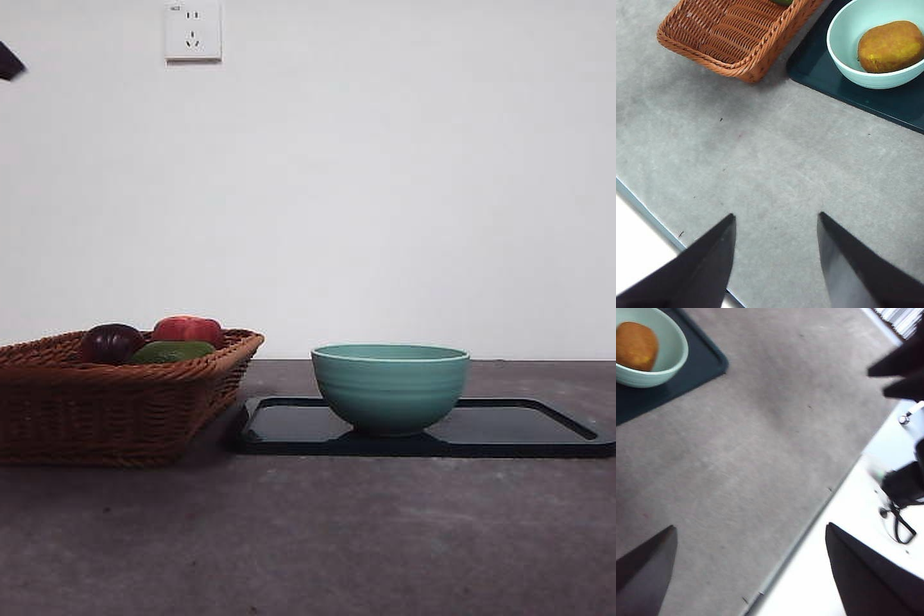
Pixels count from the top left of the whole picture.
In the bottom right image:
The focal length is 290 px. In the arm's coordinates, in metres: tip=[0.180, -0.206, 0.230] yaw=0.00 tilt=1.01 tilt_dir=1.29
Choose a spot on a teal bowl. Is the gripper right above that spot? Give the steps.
Teal bowl: pixel (673, 365)
Going straight down, the gripper lands at: (665, 604)
Offset right in the image ≈ -0.043 m (measured parallel to the ground, though from here the point appears right of the landing spot)
Offset up in the image ≈ 0.264 m
Image right, in the arm's axes = (cos(yaw), sin(yaw)) = (cos(0.00), sin(0.00)) = (1.000, 0.000)
Image up, in the arm's axes = (-sin(yaw), cos(yaw)) = (0.000, 1.000)
Move = offset right × image right + offset up × image up = -0.043 × (1.000, 0.000) + 0.264 × (0.000, 1.000) = (-0.043, 0.264) m
New position = tip + move = (0.180, -0.206) + (-0.043, 0.264) = (0.137, 0.058) m
Length of the move = √((-0.043)² + 0.264²) = 0.267 m
Lined up (within 0.02 m)? 0.267 ≥ 0.02, so no
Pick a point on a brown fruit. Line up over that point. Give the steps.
Brown fruit: pixel (632, 346)
Going straight down, the gripper lands at: (665, 604)
Offset right in the image ≈ -0.093 m
Offset up in the image ≈ 0.264 m
Image right, in the arm's axes = (cos(yaw), sin(yaw)) = (cos(0.00), sin(0.00)) = (1.000, 0.000)
Image up, in the arm's axes = (-sin(yaw), cos(yaw)) = (0.000, 1.000)
Move = offset right × image right + offset up × image up = -0.093 × (1.000, 0.000) + 0.264 × (0.000, 1.000) = (-0.093, 0.264) m
New position = tip + move = (0.180, -0.206) + (-0.093, 0.264) = (0.087, 0.058) m
Length of the move = √((-0.093)² + 0.264²) = 0.280 m
Lined up before moving (within 0.02 m)? 0.280 ≥ 0.02, so no
